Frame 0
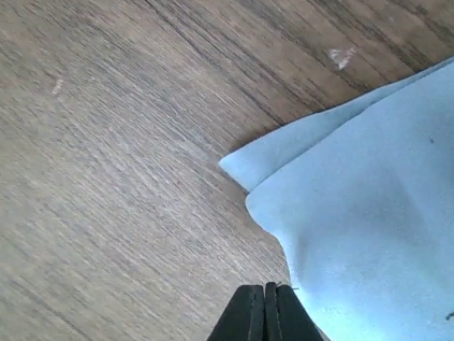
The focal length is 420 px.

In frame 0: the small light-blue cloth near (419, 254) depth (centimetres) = 10.9
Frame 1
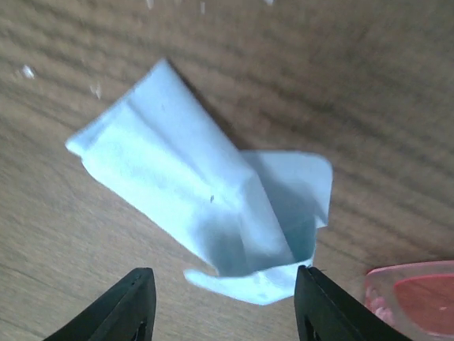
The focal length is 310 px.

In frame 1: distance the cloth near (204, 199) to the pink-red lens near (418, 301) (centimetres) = 13.0
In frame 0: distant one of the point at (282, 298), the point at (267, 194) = point at (267, 194)
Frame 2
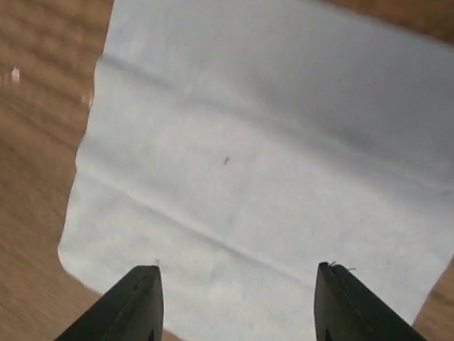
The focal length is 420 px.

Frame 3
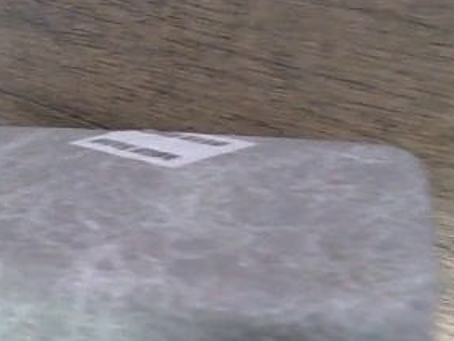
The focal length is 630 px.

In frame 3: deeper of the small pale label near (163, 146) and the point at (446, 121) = point at (446, 121)
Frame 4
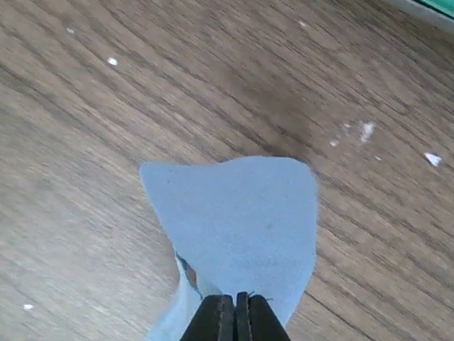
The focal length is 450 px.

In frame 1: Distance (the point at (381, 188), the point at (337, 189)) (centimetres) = 2.1
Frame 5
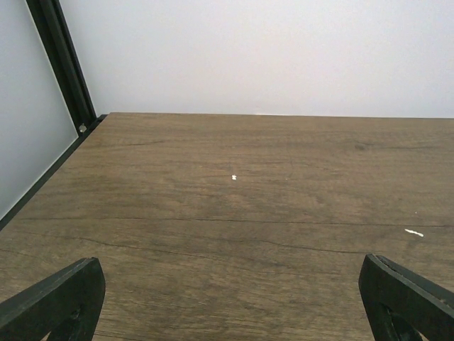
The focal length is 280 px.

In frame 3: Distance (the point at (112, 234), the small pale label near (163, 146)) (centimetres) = 4.0
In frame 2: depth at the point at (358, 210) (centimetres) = 13.8
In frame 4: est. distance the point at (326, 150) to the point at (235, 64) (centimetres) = 6.1
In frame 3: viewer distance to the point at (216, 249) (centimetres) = 6.3
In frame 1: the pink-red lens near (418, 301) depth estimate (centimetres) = 16.9
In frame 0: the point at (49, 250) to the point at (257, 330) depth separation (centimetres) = 6.1
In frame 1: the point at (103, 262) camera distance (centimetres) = 17.2
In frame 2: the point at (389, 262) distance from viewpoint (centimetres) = 14.0
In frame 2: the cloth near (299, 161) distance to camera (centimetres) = 13.8
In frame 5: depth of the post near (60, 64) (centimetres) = 41.2
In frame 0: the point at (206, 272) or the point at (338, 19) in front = point at (338, 19)
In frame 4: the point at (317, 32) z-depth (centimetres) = 21.6
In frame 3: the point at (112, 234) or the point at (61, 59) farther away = point at (61, 59)
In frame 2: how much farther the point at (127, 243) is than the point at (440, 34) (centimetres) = 5.8
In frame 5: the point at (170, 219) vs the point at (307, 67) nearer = point at (170, 219)
